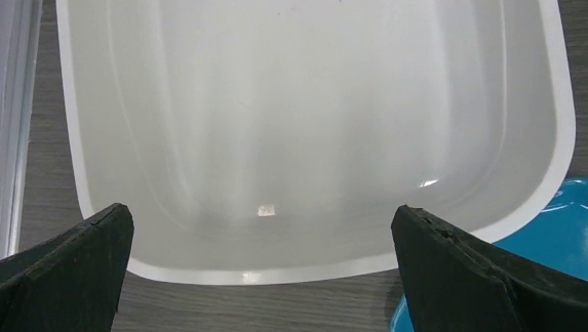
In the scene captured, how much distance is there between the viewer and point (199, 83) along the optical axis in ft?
1.097

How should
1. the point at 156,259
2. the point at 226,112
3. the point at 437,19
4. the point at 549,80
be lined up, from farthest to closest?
the point at 226,112 > the point at 437,19 > the point at 156,259 > the point at 549,80

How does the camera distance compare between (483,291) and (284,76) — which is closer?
(483,291)

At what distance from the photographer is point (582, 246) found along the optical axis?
27.0 centimetres

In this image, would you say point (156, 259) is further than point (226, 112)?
No

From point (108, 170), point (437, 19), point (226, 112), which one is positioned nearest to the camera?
point (108, 170)

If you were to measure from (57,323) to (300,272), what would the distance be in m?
0.149

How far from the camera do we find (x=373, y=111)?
0.307 m

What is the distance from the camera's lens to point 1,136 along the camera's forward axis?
0.395 meters

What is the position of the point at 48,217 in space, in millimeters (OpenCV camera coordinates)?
(-202, 43, 357)

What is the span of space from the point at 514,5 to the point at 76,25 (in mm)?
261

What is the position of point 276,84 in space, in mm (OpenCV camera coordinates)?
(-13, -59, 323)

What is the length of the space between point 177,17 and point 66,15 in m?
0.090

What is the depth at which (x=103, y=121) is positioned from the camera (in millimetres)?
284

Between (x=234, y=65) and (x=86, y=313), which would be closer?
(x=86, y=313)

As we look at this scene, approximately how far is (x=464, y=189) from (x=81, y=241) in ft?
0.781

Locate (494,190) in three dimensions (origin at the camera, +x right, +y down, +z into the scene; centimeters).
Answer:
(11.1, 1.3, 25.1)

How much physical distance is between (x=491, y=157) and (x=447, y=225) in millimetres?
175

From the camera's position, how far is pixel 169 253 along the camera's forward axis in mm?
267

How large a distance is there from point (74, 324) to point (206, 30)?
0.276 m

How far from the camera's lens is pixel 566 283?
0.274ft

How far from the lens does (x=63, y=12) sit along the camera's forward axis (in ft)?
0.894

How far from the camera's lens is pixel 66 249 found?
98 millimetres
